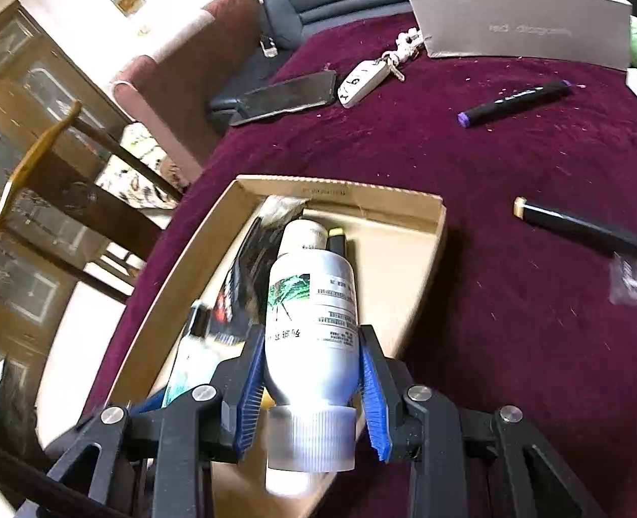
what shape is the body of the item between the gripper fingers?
cylindrical
what is the distance from camera to the point at column 68, row 378 minus the distance to the white bottle at column 312, row 314
A rough figure will do. Write numbers in words.
one thousand five hundred fifty-seven millimetres
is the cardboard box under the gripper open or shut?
open
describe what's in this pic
A gripper with blue-padded fingers is around a white labelled bottle over an open cardboard box of items, on a table with a dark maroon cloth, with markers, a phone and a power strip nearby.
How much distance separates the camera from the spot at column 366, row 79? A rough figure will do. Write numbers in words.
three hundred twenty-six millimetres
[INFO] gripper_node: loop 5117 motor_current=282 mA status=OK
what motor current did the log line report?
282 mA
The phone at column 285, row 94 vs the maroon cloth at column 527, row 152, which is nearer the lens?
the maroon cloth
